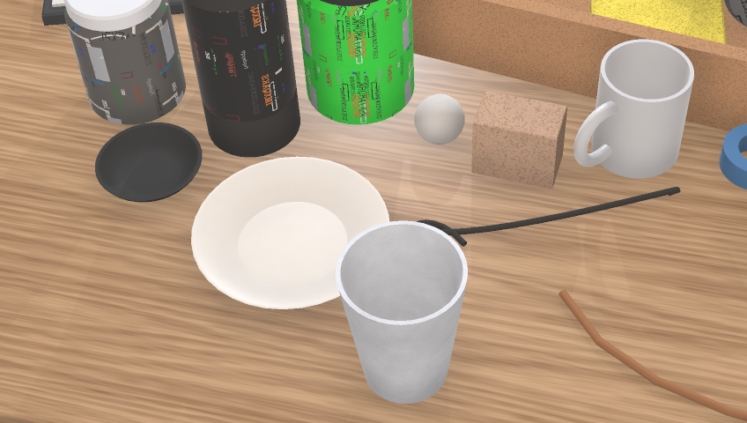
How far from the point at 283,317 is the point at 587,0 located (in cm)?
41.9

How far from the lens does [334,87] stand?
100.0 cm

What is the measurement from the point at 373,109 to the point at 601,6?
22.0cm

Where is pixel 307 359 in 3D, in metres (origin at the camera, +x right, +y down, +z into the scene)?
(-0.046, 0.103, 0.886)

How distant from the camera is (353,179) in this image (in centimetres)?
97.0

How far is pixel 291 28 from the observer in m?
1.12

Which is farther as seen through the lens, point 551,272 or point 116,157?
point 116,157

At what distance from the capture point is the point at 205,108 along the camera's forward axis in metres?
1.00

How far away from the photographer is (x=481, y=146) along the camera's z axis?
0.97 metres

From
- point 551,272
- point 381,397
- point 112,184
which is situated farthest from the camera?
point 112,184

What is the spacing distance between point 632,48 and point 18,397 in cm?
51.7

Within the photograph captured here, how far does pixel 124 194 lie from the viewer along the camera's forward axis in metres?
0.98

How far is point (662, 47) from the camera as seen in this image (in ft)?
3.15

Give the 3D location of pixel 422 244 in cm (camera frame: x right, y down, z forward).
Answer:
(3.2, 2.2, 82.9)

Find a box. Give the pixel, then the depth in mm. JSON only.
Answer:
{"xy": [518, 139], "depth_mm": 949}

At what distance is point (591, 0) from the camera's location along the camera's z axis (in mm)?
1079

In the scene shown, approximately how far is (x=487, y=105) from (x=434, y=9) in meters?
0.12

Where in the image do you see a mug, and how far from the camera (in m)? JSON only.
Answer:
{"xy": [633, 122], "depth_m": 0.939}

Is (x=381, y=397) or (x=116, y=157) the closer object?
(x=381, y=397)
